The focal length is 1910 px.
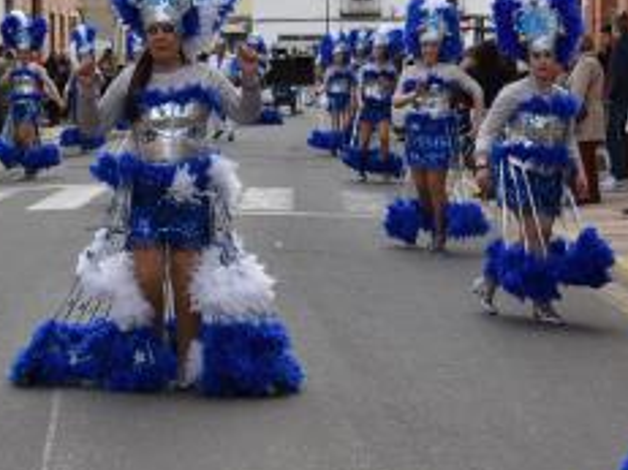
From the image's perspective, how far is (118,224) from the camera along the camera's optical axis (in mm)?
9756

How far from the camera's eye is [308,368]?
10.4 metres

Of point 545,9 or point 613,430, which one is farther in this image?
point 545,9

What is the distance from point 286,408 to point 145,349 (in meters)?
0.89

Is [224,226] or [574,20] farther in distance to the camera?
[574,20]

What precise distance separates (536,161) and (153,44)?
3471 mm

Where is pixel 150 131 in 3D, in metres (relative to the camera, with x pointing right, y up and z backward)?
(-0.83, 0.52, -9.66)

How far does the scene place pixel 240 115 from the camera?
9.86 metres

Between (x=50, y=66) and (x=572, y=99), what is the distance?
29.1 meters

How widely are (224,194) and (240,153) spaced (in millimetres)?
23775

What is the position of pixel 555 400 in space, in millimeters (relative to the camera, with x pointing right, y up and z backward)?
(1205, -827, -9606)

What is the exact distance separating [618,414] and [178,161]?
8.21 ft

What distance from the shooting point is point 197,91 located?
381 inches

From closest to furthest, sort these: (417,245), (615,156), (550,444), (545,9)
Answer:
(550,444) → (545,9) → (417,245) → (615,156)

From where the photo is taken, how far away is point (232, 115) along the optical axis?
9834 mm

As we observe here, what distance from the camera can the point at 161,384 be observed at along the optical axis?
9.59 m

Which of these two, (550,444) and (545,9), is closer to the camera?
(550,444)

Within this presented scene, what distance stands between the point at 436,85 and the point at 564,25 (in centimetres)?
364

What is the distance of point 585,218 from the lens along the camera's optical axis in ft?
63.3

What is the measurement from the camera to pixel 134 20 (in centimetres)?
974

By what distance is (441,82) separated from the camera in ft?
52.6

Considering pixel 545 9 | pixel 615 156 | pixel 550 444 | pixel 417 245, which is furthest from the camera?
pixel 615 156

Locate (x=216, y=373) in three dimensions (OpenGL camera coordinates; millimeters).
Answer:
(-483, -684, -9404)
